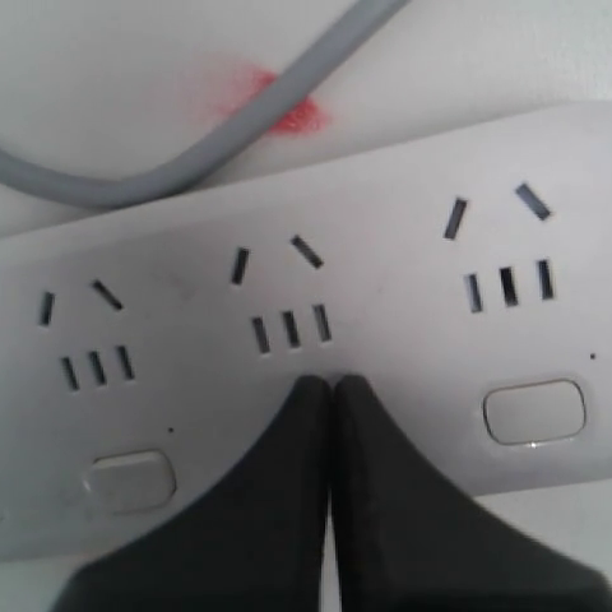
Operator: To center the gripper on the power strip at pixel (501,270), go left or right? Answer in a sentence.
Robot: Aligning the TCP with the power strip at pixel (501,270) requires a shift to the right.
